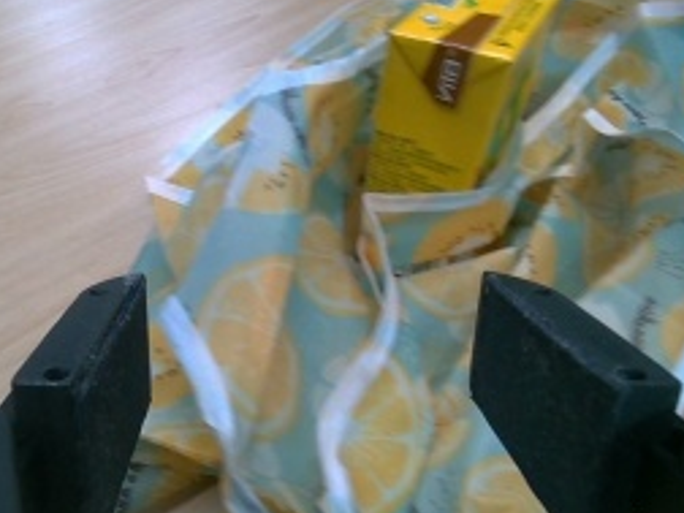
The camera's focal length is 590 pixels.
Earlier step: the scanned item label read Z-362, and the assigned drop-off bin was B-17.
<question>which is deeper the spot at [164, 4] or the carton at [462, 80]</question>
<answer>The spot at [164, 4]</answer>
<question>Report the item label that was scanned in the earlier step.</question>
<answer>The scanned item label was Z-362.</answer>
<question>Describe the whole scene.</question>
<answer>Two dark gripper jaws reach in from the lower edge over a crumpled, fruit-patterned item with pale trim. A box with printed text stands among its folds, and a light, smooth surface shows at the upper left. The picture is slightly blurry.</answer>
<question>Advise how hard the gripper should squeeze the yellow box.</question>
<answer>Gently, to avoid crushing it.</answer>
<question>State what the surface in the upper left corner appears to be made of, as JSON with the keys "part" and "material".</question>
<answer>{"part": "surface in the upper left corner", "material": "wood or wood-look laminate"}</answer>
